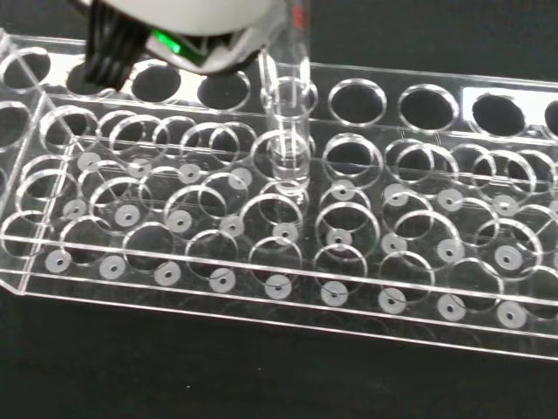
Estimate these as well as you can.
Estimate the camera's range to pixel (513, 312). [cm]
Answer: around 22.0 cm
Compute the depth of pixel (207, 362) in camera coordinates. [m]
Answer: around 0.218 m
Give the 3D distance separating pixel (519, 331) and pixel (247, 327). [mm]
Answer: around 111 mm
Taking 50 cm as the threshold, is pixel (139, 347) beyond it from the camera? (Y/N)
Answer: N
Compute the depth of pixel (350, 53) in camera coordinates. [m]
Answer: around 0.287 m
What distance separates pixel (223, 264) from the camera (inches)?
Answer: around 9.1 in
